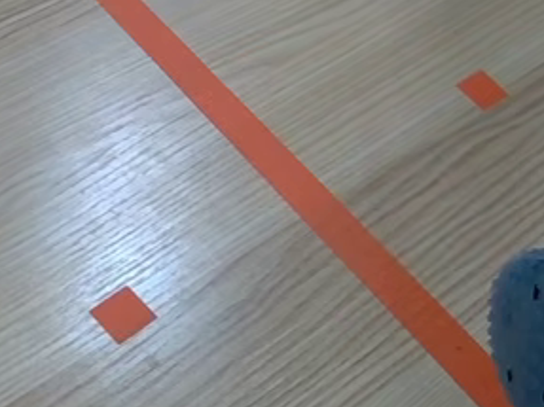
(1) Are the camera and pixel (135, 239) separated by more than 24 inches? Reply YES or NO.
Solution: NO
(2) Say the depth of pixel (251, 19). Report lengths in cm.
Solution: 40 centimeters
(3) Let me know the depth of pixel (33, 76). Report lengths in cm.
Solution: 36 centimeters
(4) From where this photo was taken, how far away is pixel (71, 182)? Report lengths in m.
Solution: 0.33 meters
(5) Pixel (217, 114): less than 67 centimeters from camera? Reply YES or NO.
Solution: YES
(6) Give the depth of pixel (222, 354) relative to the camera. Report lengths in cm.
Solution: 30 centimeters
